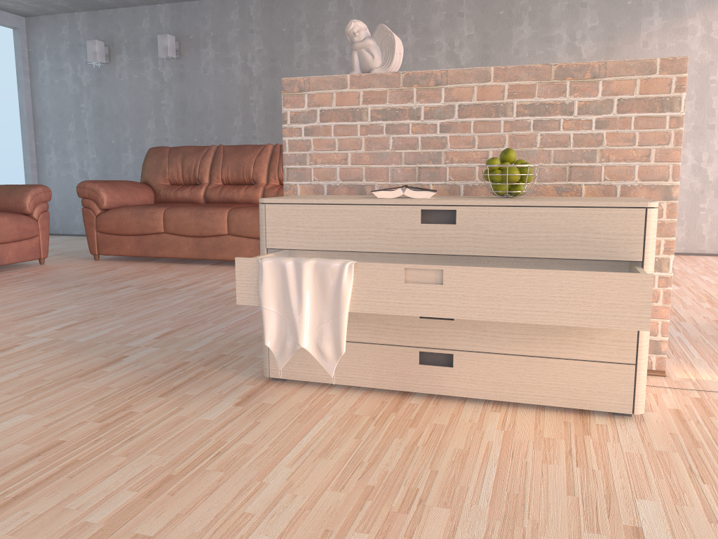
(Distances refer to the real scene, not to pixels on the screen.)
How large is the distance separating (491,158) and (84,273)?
137 inches

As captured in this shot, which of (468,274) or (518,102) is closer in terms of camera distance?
(468,274)

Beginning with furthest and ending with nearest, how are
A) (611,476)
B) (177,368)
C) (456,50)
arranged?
(456,50)
(177,368)
(611,476)

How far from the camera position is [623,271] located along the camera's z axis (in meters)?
1.83

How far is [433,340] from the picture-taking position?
1887 millimetres

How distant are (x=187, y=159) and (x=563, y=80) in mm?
4112

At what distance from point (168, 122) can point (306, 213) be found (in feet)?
17.3

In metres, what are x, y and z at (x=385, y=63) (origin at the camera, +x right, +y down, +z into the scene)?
(0.10, -0.77, 2.32)

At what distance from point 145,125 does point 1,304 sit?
3.86 meters

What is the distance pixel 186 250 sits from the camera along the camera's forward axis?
4.83 m

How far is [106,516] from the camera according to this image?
1262 millimetres

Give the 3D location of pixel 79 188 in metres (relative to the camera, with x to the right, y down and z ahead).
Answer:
(-2.26, -0.66, 5.04)

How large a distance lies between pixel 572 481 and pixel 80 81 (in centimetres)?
708

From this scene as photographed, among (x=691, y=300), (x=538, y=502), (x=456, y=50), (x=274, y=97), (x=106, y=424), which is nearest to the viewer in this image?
(x=538, y=502)

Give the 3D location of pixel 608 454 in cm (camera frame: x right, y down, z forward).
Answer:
(62, 46, 154)

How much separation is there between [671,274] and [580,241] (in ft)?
1.87

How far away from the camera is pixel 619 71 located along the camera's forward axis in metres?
2.04

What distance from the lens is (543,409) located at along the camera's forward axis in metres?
1.84

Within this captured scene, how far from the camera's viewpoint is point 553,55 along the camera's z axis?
546cm

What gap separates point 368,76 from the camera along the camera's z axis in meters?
2.29

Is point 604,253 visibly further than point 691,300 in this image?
No

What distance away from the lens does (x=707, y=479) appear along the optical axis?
1.41 metres
